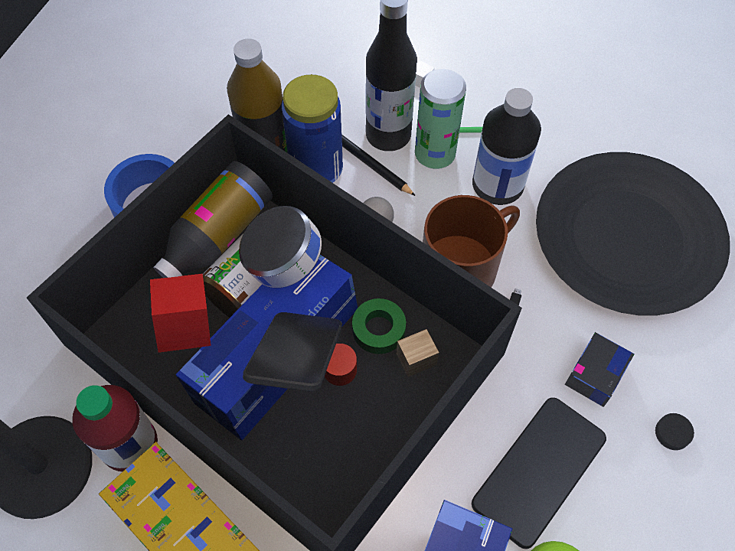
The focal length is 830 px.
As seen in the photo, which lies farther from the camera: the marker @ column 376, row 165 or the cylinder @ column 341, row 366?
Answer: I think the marker.
what depth is the cap @ column 674, row 431 at
I need it in cm. Roughly is fine.
Answer: 88 cm or so.
From the camera, how far is the block @ column 417, row 353 (cm)? Roughly is fine.
Answer: About 90 cm.
How far does the cap @ column 674, row 431 sit from the block @ column 417, row 353 (cm)? Roughly is fine.
Answer: It comes to 29 cm.
